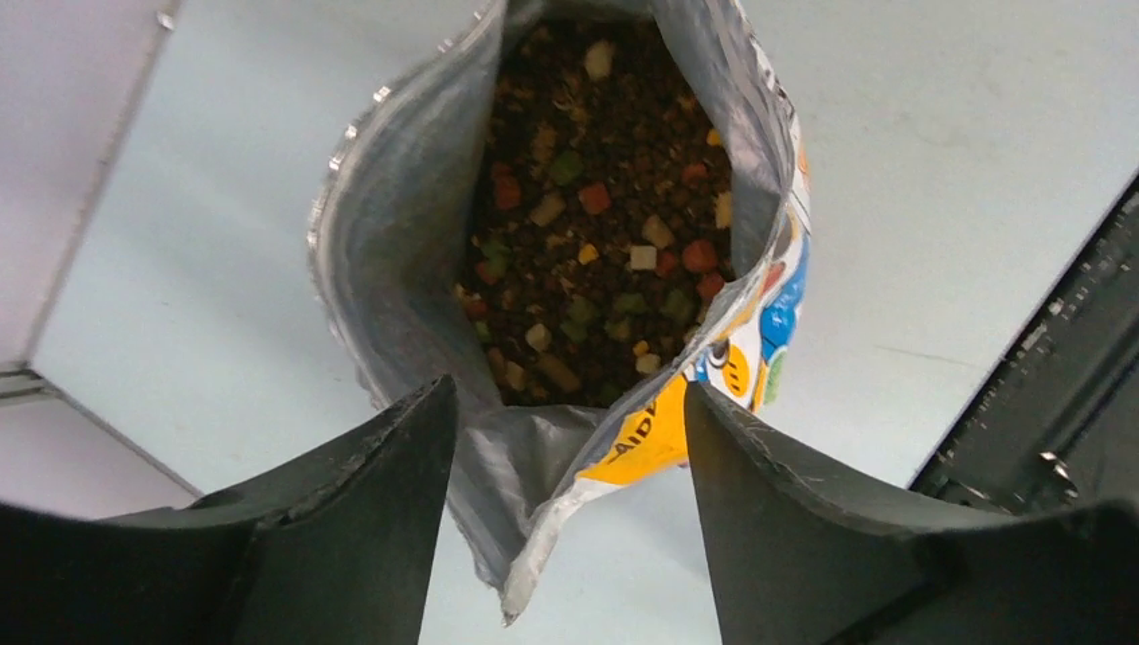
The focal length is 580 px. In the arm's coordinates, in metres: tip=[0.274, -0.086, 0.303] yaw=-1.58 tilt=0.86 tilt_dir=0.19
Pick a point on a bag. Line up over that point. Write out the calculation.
Bag: at (543, 457)
Going straight down, the gripper lands at: (633, 345)
Error right in the picture ≈ -0.020 m
Error up in the picture ≈ -0.031 m
Picture right, in the arm's axes = (cos(yaw), sin(yaw)) = (cos(-1.58), sin(-1.58)) = (-0.009, -1.000)
Picture up, in the arm's axes = (-sin(yaw), cos(yaw)) = (1.000, -0.009)
Move = error right × picture right + error up × picture up = -0.020 × (-0.009, -1.000) + (-0.031) × (1.000, -0.009) = (-0.031, 0.020) m
Goal = tip + move = (0.274, -0.086) + (-0.031, 0.020) = (0.243, -0.066) m
Length of the move = √((-0.031)² + 0.020²) = 0.037 m
Lined up before the move (within 0.02 m)? 0.037 ≥ 0.02, so no
